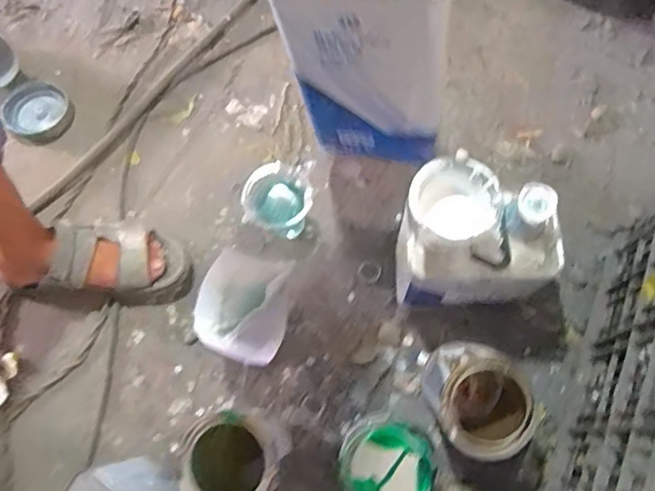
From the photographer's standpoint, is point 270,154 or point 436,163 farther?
point 270,154

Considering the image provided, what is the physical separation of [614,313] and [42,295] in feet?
2.56

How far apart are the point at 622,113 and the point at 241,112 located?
622mm

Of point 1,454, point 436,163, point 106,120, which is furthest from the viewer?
point 106,120

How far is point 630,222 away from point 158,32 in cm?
82.1

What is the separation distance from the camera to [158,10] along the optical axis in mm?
940

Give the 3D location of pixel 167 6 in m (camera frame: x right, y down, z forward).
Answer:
(-0.275, -0.415, 0.941)

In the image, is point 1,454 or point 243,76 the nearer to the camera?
point 1,454

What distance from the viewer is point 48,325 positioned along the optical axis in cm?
75.9

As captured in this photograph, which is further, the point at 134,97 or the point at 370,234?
the point at 134,97

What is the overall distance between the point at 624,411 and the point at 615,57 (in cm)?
66.7

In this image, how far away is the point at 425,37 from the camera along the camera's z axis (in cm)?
51.7

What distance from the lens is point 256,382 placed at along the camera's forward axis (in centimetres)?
72.7

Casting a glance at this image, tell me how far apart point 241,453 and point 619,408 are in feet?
1.52

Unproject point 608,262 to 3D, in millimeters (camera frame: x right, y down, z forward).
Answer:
(401, 24, 740)

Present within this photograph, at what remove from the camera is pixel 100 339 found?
74.9 centimetres

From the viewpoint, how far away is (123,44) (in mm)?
933

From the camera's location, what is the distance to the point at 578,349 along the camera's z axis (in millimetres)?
703

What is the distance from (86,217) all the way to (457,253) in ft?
1.80

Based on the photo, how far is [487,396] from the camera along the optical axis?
0.68 metres

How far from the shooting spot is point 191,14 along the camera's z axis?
932mm

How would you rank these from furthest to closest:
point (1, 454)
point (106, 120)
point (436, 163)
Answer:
1. point (106, 120)
2. point (1, 454)
3. point (436, 163)

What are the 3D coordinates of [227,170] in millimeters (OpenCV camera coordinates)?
(-154, -117, 836)
